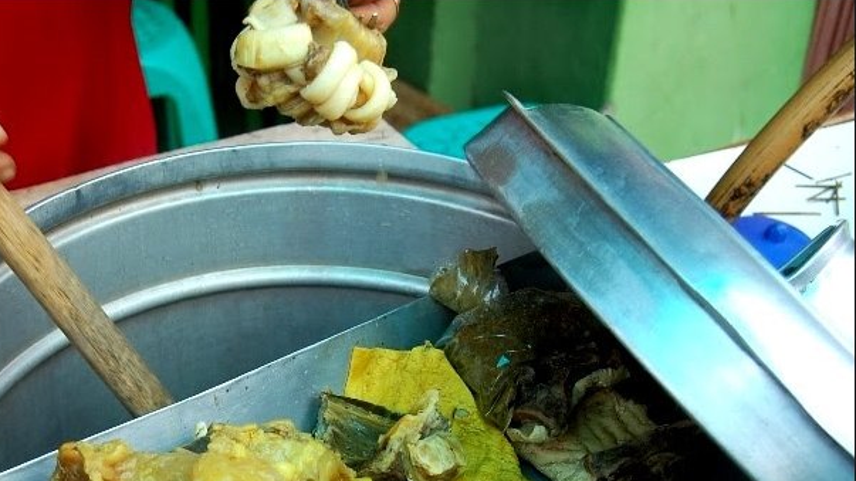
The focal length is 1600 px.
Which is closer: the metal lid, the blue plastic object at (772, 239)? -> The metal lid.
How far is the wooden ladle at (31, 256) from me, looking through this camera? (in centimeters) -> Roughly 71.2 centimetres.
